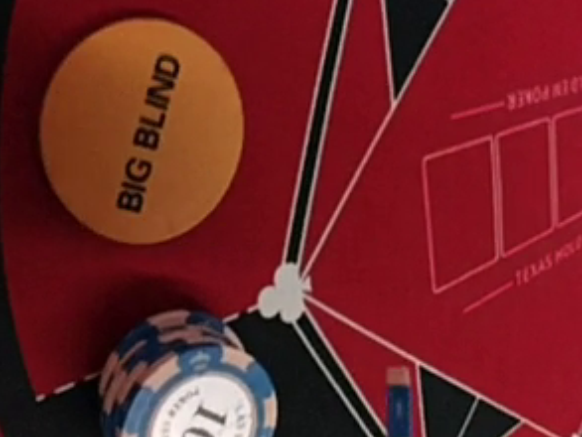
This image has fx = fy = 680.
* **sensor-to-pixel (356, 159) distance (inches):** 7
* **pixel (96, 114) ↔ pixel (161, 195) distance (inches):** 1
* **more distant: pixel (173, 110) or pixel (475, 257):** pixel (475, 257)
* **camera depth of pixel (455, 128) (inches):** 8
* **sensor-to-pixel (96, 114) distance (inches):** 5
